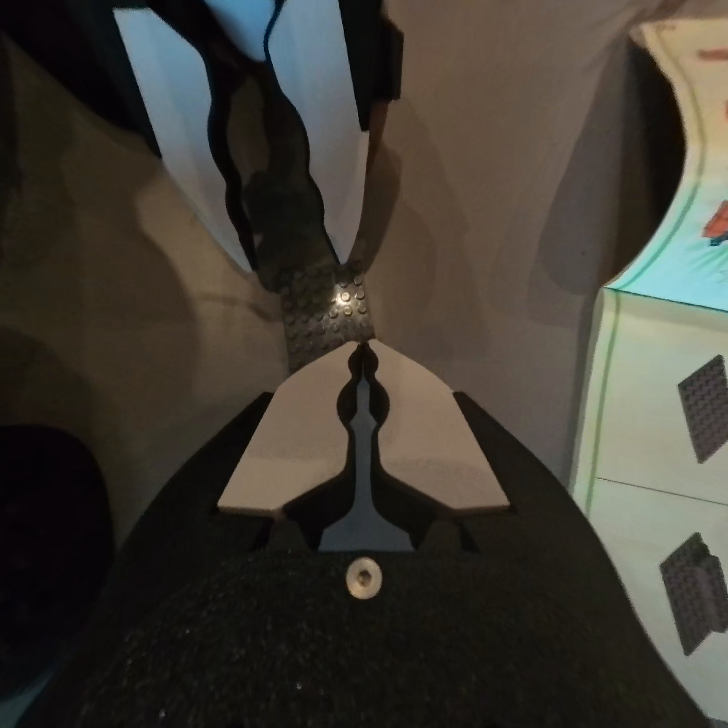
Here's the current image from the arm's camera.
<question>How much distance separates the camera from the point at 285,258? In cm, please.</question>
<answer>17.6 cm.</answer>
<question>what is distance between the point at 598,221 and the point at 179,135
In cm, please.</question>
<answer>21.4 cm.</answer>
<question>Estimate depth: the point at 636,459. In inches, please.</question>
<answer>6.2 in.</answer>
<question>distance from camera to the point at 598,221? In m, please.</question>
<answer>0.175 m.</answer>
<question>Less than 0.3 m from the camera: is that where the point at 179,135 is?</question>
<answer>Yep.</answer>
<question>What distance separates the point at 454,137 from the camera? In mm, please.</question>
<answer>182 mm.</answer>
